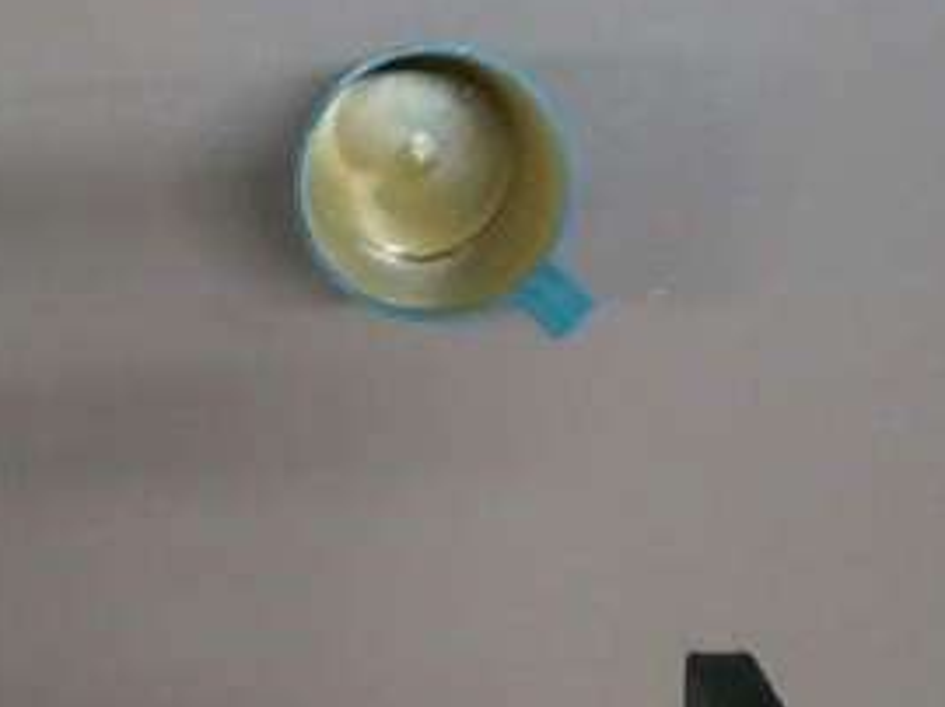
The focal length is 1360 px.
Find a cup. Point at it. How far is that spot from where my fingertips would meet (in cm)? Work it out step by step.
Where the fingertips would meet: pixel (287, 680), depth ≈ 16.4 cm
Cup: pixel (432, 155), depth ≈ 49.0 cm
Ahead = object depth - fingertip depth = 49.0 - 16.4 = 32.6 cm
Right of the fingertips ≈ 3.1 cm
Down from the fingertips ≈ -7.1 cm
Distance = sqrt(ahead^2 + right^2 + down^2) = sqrt(32.6^2 + 3.1^2 + (-7.1)^2) = 33.5 cm
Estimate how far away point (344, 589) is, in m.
0.507
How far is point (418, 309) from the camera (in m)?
0.463
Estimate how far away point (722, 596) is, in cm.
51.0
